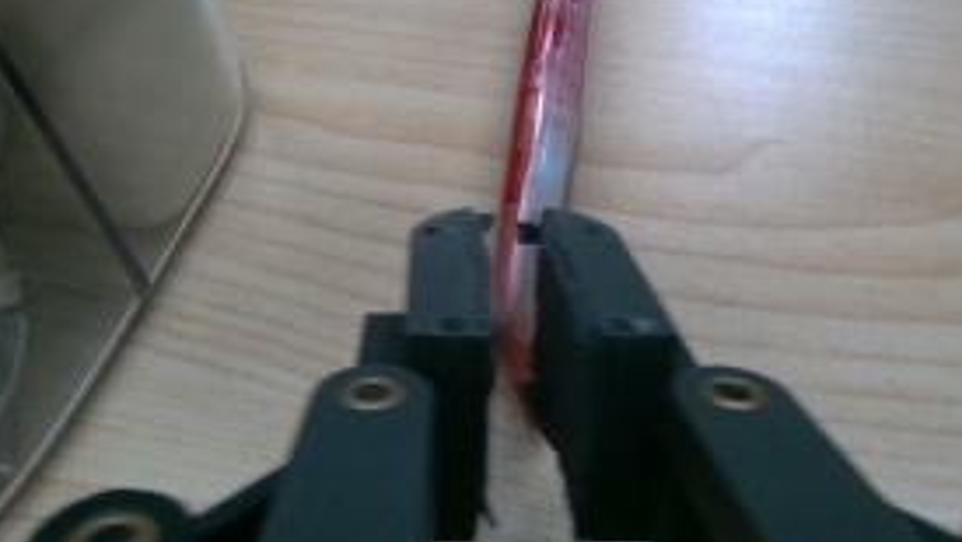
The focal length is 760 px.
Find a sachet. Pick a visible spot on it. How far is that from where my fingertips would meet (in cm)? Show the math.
Where the fingertips would meet: pixel (506, 271), depth ≈ 11.2 cm
Sachet: pixel (547, 71), depth ≈ 17.4 cm
Forward = object depth - fingertip depth = 17.4 - 11.2 = 6.2 cm
Right of the fingertips ≈ 1.4 cm
Down from the fingertips ≈ -4.2 cm
Distance = sqrt(forward^2 + right^2 + down^2) = sqrt(6.2^2 + 1.4^2 + (-4.2)^2) = 7.6 cm
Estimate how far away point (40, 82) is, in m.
0.116
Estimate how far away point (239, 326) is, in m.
0.153
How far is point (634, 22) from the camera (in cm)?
20.3
